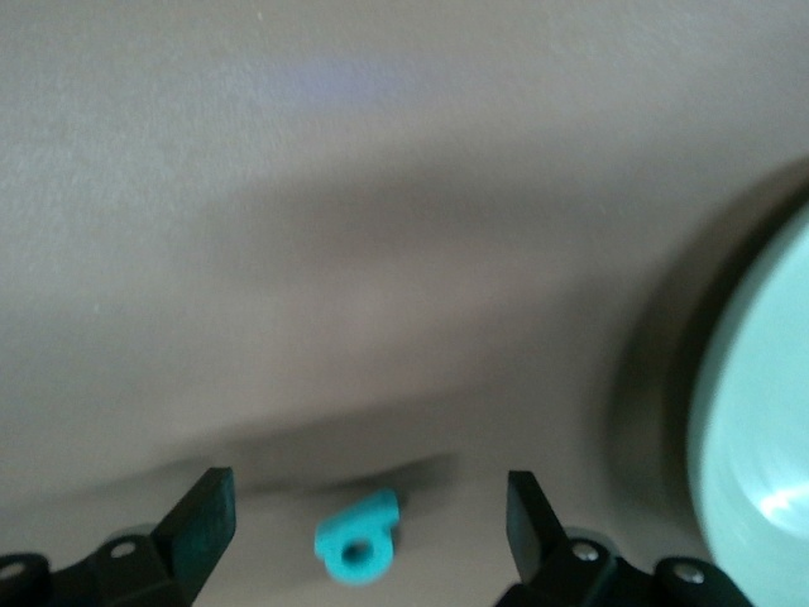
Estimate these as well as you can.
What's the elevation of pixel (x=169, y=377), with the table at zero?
Its height is 0.0 centimetres.

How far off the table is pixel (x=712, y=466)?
It's 3.0 centimetres up.

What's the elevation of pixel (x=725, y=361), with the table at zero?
Its height is 2.9 centimetres.

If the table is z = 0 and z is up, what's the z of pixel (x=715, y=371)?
It's 2.6 centimetres up.

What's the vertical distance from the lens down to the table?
The camera is at 15.1 centimetres.

